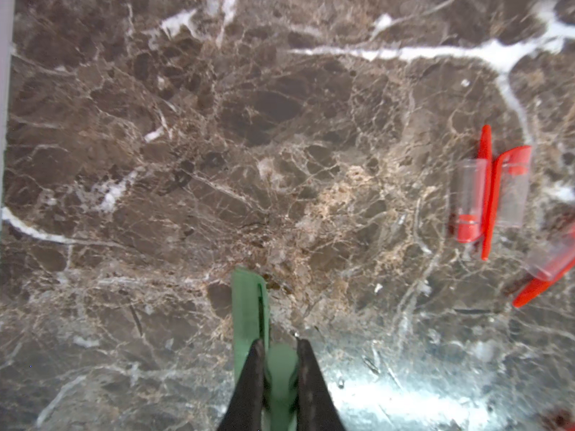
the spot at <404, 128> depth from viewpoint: 12.1 centimetres.
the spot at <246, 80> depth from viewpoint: 12.4 centimetres.
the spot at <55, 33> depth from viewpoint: 12.7 centimetres.
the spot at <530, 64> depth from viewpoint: 11.8 centimetres.
